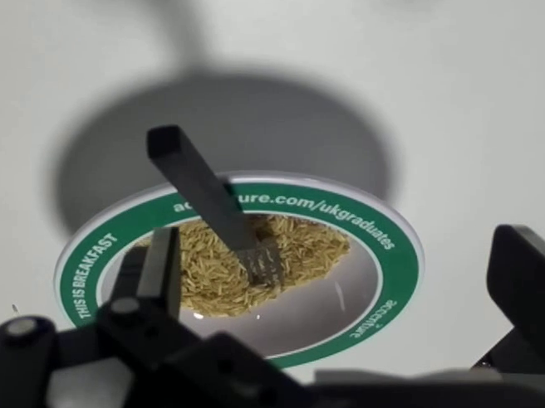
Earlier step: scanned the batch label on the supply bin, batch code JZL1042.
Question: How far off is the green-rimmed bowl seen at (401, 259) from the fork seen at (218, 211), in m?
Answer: 0.101

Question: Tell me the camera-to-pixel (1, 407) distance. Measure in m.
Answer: 0.085

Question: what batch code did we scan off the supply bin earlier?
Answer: The batch code was JZL1042.

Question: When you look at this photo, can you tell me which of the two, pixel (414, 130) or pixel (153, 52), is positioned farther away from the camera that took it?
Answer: pixel (414, 130)

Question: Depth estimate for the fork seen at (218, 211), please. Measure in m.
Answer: 0.185

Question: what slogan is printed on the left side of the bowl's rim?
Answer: It says "THIS IS BREAKFAST" in white letters.

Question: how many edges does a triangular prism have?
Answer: A triangular prism has 9 edges.

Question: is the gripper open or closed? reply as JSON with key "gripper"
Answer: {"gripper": "open"}

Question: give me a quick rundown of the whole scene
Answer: A bowl with a green printed rim sits on a plain white surface, partly filled with tan grain. A dark-handled utensil that looks like a fork is stuck in the grain, and the bowl casts a big shadow behind it. Black gripper parts show at the lower left and right edges.

